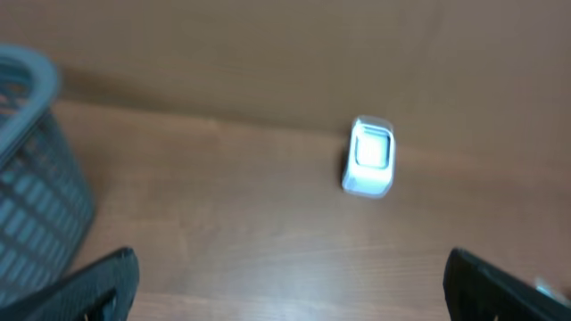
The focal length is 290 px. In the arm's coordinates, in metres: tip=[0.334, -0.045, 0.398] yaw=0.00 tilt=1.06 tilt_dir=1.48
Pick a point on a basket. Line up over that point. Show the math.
Basket: at (46, 201)
Spot straight below the gripper: below the image
Error right in the image: about -0.246 m
Error up in the image: about 0.123 m
Image right, in the arm's axes = (cos(yaw), sin(yaw)) = (cos(0.00), sin(0.00)) = (1.000, 0.000)
Image up, in the arm's axes = (-sin(yaw), cos(yaw)) = (0.000, 1.000)
Move = error right * image right + error up * image up = -0.246 * (1.000, 0.000) + 0.123 * (0.000, 1.000) = (-0.246, 0.123) m
Target = tip + move = (0.334, -0.045) + (-0.246, 0.123) = (0.088, 0.078) m
Distance to move = sqrt((-0.246)^2 + 0.123^2) = 0.275 m
Lined up already (within 0.02 m)? 0.275 >= 0.02, so no
